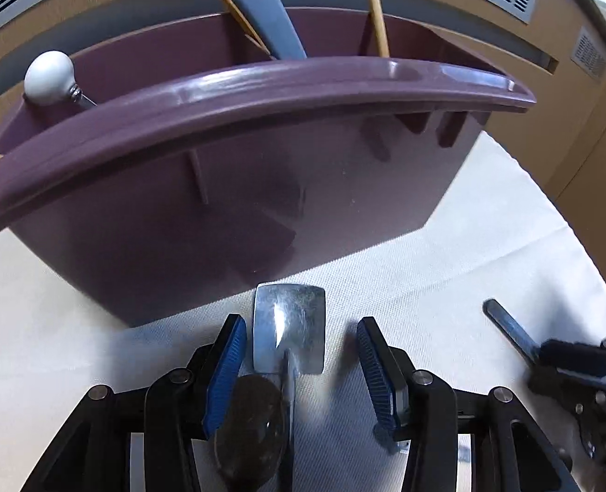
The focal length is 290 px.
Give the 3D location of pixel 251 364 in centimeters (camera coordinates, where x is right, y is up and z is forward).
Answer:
(-2.3, -5.2, 11.6)

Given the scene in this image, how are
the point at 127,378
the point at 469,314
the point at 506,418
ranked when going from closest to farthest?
the point at 506,418, the point at 127,378, the point at 469,314

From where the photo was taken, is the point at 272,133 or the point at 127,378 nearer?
the point at 272,133

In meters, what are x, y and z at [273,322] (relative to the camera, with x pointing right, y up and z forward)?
(-0.013, -0.033, 0.120)

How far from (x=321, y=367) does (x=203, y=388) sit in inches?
2.32

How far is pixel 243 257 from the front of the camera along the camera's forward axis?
10.5 centimetres

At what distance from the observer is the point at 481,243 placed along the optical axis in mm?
163

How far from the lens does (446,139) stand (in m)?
0.09

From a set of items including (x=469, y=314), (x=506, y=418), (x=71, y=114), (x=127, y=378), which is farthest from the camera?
(x=469, y=314)

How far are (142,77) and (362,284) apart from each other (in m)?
0.14

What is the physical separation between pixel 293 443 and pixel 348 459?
0.97 inches

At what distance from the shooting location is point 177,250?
0.09 m

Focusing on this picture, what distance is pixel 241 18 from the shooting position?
85 mm

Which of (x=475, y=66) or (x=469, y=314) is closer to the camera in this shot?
(x=475, y=66)

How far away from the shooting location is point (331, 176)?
3.36 inches

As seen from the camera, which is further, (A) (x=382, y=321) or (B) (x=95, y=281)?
(A) (x=382, y=321)

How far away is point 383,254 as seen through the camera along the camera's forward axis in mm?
153

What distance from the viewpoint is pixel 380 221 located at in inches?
5.11

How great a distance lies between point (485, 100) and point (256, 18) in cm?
7.2

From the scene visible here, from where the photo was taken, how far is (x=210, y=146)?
5.7cm

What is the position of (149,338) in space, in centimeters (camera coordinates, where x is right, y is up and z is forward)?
(-7.3, -4.4, 11.7)

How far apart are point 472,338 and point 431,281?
4.0cm

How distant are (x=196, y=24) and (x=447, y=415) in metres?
0.16
